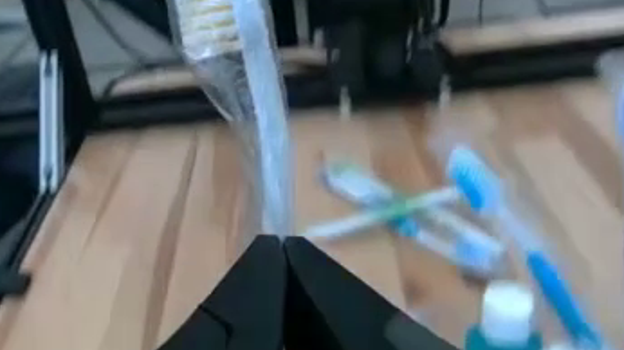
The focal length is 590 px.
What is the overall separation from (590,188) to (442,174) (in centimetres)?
11.7

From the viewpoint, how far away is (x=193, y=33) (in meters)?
0.115

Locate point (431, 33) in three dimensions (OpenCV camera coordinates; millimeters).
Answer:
(132, -159, 676)

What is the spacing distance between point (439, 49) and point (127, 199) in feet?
1.264

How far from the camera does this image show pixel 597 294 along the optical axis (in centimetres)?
42.7

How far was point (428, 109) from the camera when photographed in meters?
0.655

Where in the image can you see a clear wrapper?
(226, 31)

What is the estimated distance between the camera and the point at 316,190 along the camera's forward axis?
0.549m

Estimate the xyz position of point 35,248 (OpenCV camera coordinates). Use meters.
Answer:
(-0.252, 0.067, 0.504)

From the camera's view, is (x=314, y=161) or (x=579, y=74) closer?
(x=314, y=161)

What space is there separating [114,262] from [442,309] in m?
0.264

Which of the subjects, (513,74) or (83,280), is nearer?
(83,280)

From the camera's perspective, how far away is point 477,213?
506mm

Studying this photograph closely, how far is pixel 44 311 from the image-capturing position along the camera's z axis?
17.35 inches

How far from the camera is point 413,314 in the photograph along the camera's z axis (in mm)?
421

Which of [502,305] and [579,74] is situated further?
[579,74]

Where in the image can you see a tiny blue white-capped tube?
(511, 320)

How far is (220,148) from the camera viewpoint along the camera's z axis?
623 mm

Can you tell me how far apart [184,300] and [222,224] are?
0.304 ft
